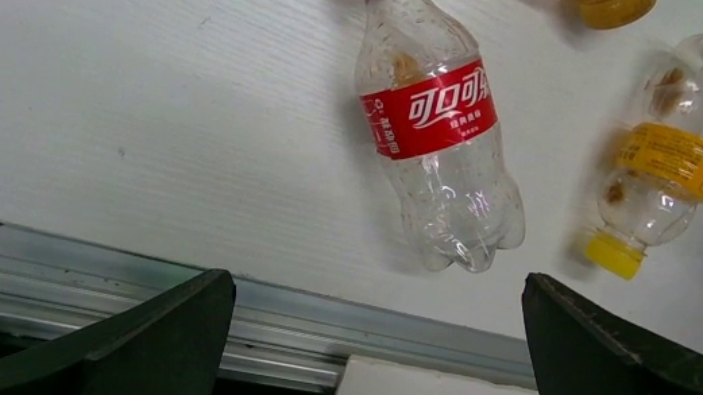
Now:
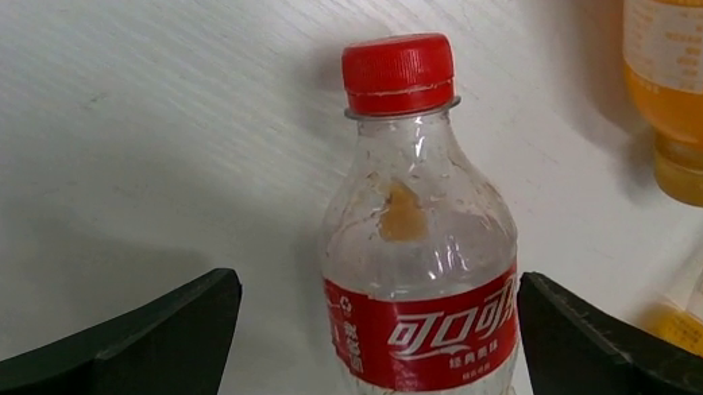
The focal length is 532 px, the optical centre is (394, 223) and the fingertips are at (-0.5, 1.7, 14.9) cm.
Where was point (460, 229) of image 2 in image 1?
[437, 37]
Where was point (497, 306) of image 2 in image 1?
[473, 85]
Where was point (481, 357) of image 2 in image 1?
[470, 121]
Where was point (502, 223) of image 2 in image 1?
[463, 33]
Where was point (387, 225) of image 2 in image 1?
[393, 44]
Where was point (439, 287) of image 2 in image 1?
[431, 71]
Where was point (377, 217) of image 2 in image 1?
[386, 40]
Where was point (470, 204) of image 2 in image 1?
[440, 22]
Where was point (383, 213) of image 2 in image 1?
[389, 37]
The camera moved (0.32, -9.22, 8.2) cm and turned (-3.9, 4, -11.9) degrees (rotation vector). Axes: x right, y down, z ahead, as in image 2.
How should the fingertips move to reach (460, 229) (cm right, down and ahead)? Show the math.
In image 1: (437, 37)
Lens distortion: small
With the camera's turn undone = (437, 37) rotated by (3.9, -4, 11.9) degrees = (443, 6)
Shift in y = 6 - 229 = -223 px
Pixels from centre = 6 - 223 = -217 px
Depth = (focal length · move down - pixels from centre · move ahead) / shift = (532 · (-9.22) - (-217) · 8.2) / (-223) = (-4905.04 - (-1779.4)) / (-223) = -3125.64 / (-223) = 14.0 cm
Right of the camera = (x - centre x) · depth / focal length = (460 - 394) · 14.0 / 532 = 1.7 cm
Down from the camera = (y - centre y) · depth / focal length = (229 - 223) · 14.0 / 532 = 0.2 cm
Offset = (right, down, depth) - fingertips = (1.7, 0.2, 14.0) - (-0.5, 1.7, 14.9) = (2.2, -1.5, -0.9) cm
Between the fingers? maybe
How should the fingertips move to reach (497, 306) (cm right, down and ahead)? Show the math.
In image 1: (473, 85)
Lens distortion: small
With the camera's turn undone = (473, 85) rotated by (3.9, -4, 11.9) degrees = (467, 63)
Shift in y = 63 - 306 = -243 px
Pixels from centre = 63 - 223 = -160 px
Depth = (focal length · move down - pixels from centre · move ahead) / shift = (532 · (-9.22) - (-160) · 8.2) / (-243) = (-4905.04 - (-1312)) / (-243) = -3593.04 / (-243) = 14.8 cm
Right of the camera = (x - centre x) · depth / focal length = (497 - 394) · 14.8 / 532 = 2.9 cm
Down from the camera = (y - centre y) · depth / focal length = (306 - 223) · 14.8 / 532 = 2.3 cm
Offset = (right, down, depth) - fingertips = (2.9, 2.3, 14.8) - (-0.5, 1.7, 14.9) = (3.4, 0.6, -0.1) cm
Between the fingers? maybe
